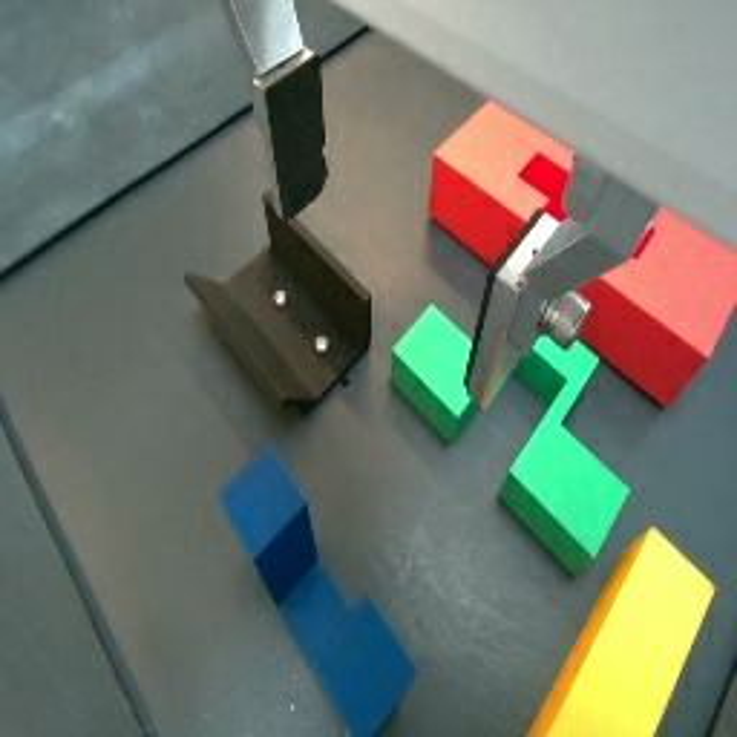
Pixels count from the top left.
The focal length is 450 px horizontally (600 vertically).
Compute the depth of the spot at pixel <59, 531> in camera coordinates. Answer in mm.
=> 299
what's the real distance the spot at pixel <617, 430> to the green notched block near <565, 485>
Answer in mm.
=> 81
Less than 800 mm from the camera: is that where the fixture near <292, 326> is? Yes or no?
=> Yes
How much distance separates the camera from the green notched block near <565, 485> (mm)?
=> 279
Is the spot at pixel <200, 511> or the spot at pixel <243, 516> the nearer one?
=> spot at pixel <243, 516>
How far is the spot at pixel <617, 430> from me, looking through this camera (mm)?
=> 328
